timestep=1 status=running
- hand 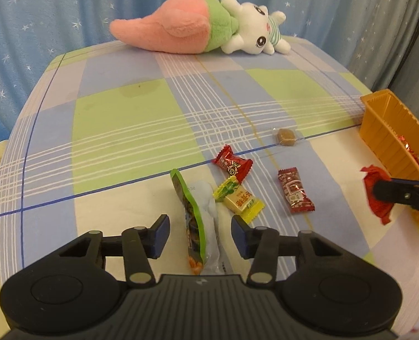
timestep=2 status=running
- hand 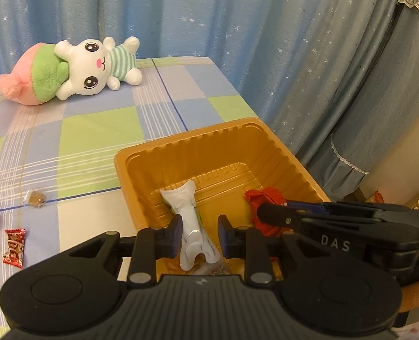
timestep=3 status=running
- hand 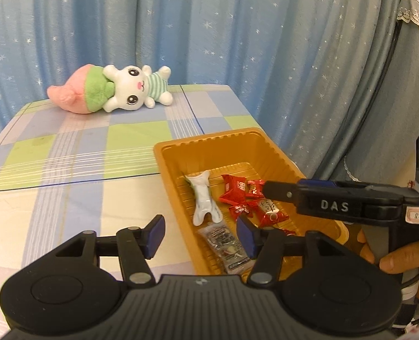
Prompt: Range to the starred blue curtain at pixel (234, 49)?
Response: Close to 28.1 inches.

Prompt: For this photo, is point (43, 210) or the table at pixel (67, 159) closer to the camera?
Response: Point (43, 210) sits closer.

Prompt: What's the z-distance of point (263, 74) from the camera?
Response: About 32.7 inches from the camera.

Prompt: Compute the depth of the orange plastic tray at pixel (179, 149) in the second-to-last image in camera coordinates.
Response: The orange plastic tray at pixel (179, 149) in the second-to-last image sits about 9.8 inches away.

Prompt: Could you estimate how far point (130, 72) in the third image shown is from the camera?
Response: Somewhere near 18.0 inches.

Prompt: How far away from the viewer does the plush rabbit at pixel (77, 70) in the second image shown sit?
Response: The depth is 12.0 inches.

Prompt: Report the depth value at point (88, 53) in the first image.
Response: That's 14.3 inches.

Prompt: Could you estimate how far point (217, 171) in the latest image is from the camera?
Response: Roughly 15.5 inches.

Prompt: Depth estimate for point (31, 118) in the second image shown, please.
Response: Maybe 11.8 inches.

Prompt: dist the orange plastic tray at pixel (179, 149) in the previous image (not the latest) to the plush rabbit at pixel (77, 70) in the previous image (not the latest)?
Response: My estimate is 11.0 inches.

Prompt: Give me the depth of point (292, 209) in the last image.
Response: That's 12.8 inches.

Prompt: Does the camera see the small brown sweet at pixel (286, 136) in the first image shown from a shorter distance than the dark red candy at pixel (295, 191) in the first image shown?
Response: no

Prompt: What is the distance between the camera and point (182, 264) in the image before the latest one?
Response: It's roughly 7.8 inches from the lens.

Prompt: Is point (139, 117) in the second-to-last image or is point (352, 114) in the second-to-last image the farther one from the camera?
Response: Point (352, 114) in the second-to-last image is more distant.

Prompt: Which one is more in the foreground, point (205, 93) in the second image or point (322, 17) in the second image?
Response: Pretty sure it's point (205, 93) in the second image.

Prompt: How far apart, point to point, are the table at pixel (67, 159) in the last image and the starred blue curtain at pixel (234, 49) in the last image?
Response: I get 27.5 inches.

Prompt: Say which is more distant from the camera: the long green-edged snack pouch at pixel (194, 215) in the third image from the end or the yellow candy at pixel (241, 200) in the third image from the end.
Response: The yellow candy is further away.

